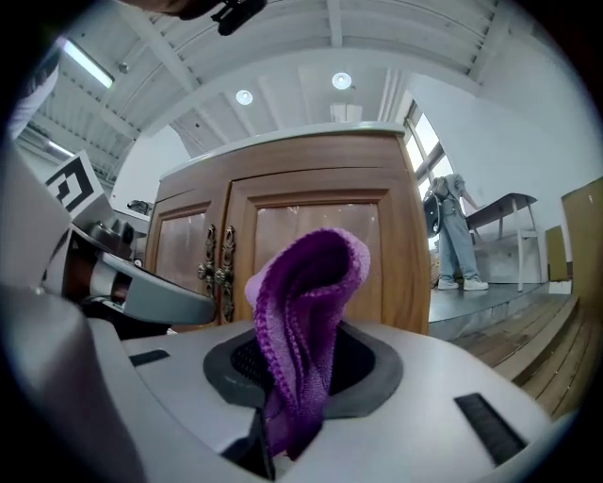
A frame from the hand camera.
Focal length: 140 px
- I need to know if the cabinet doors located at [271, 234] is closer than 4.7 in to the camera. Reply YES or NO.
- NO
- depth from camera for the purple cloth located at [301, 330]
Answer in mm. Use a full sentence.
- Seen from the camera, the purple cloth located at [301, 330] lies at a depth of 71 mm.
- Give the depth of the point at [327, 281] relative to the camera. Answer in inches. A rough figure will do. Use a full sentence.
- The z-distance from the camera to the point at [327, 281] is 3 in.
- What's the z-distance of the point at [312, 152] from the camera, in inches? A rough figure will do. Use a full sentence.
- From the lens, the point at [312, 152] is about 8 in away.
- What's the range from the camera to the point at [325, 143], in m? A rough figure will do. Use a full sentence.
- Along the camera's viewing axis, the point at [325, 143] is 0.20 m out.
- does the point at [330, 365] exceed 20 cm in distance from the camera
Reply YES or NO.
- NO
